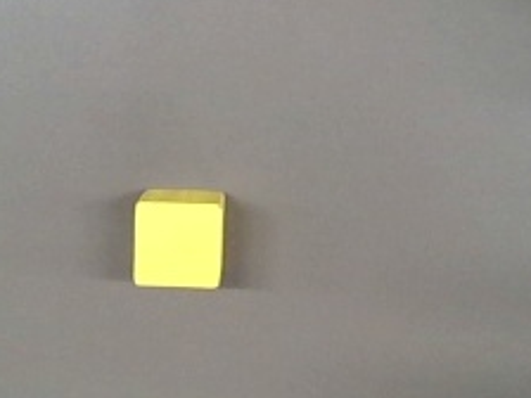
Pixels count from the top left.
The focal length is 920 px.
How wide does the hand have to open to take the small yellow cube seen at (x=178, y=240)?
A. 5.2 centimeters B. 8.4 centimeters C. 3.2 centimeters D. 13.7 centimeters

A

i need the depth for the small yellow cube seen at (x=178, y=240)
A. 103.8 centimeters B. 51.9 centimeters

B

